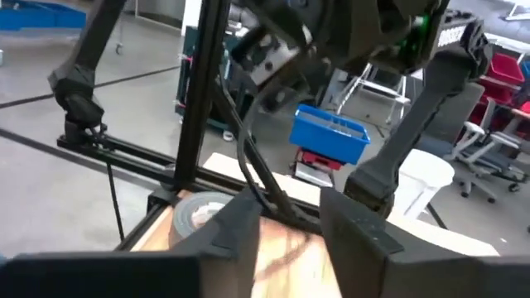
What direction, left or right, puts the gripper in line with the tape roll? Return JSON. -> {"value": "left"}
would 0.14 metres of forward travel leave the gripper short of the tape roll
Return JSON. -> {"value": true}
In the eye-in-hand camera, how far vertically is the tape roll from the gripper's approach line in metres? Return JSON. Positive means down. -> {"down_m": 0.192}
